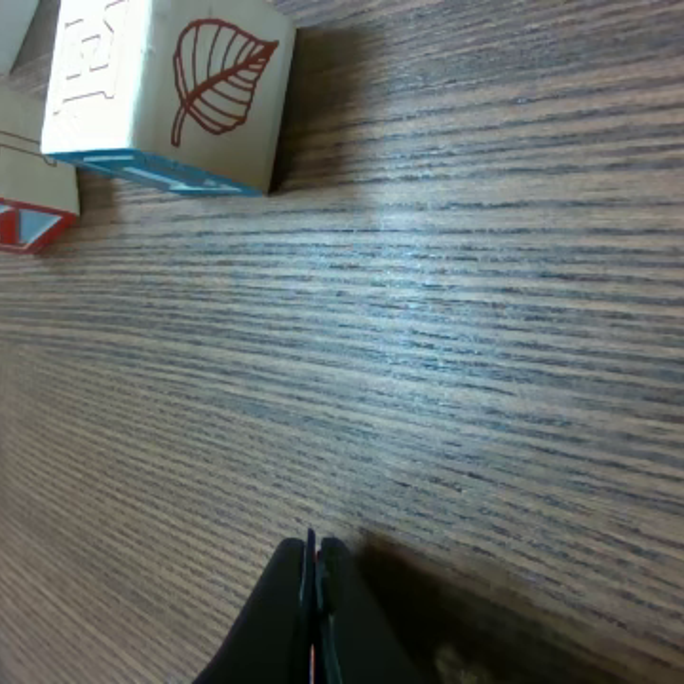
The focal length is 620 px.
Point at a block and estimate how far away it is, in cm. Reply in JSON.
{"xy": [168, 76], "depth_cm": 9.2}
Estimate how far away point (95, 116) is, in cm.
9.5
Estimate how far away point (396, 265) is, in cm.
9.3
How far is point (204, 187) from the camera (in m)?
0.112
